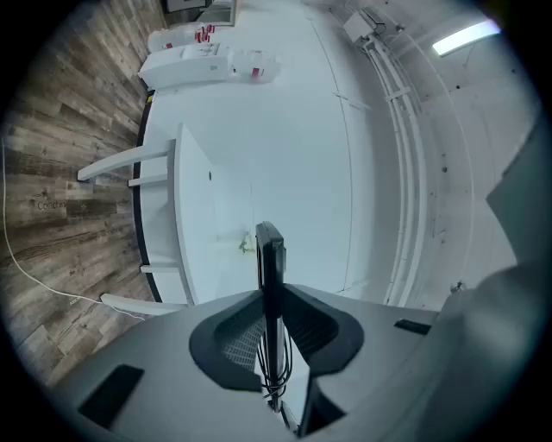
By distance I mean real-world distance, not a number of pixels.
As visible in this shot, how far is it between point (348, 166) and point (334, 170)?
0.243m

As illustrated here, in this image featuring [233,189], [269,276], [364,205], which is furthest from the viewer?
[364,205]

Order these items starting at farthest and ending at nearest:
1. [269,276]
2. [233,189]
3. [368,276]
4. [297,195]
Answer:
1. [368,276]
2. [297,195]
3. [233,189]
4. [269,276]

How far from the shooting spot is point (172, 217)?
0.443 m

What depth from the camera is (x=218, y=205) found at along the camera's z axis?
1021mm

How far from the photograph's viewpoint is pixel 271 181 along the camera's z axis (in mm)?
1122

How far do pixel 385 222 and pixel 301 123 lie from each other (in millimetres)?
1831

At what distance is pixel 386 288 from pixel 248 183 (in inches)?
114.81

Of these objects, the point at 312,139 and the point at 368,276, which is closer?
the point at 312,139

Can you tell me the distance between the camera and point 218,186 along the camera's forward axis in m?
1.002

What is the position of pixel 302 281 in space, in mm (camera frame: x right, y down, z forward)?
(280, 664, 1346)

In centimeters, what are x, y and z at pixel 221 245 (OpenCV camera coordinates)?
(-47.9, 20.5, 105.9)

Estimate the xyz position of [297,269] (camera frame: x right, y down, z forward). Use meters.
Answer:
(0.212, 0.504, 1.308)

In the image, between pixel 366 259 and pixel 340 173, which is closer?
pixel 340 173

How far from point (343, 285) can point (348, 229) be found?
0.791 metres

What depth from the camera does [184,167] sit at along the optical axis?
0.450 meters

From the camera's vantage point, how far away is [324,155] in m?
1.236

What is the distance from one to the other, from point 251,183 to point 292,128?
0.698 m

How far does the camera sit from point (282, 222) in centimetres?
119.7

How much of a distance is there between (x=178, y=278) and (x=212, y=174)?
963mm

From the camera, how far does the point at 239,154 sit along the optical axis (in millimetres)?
1014

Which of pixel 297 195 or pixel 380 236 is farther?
pixel 380 236

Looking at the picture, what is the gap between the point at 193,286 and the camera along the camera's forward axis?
0.485 metres
